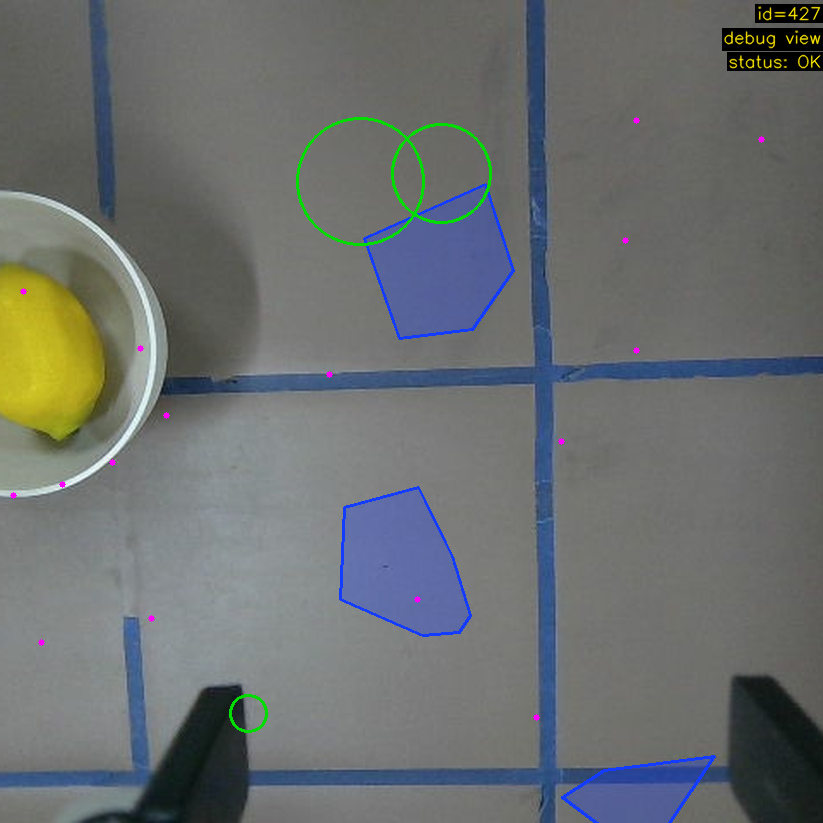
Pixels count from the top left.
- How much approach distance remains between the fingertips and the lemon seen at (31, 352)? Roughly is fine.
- Roughly 10 in
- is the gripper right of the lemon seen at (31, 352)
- Yes
